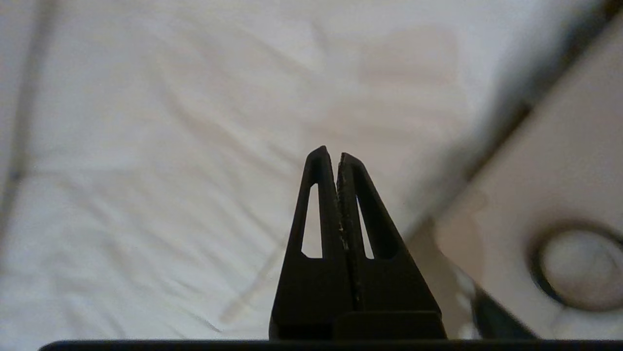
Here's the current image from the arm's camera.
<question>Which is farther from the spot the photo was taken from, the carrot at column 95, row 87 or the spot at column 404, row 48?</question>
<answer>carrot not visible</answer>
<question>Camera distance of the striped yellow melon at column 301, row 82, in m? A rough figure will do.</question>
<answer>not found</answer>
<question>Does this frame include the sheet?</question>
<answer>yes</answer>
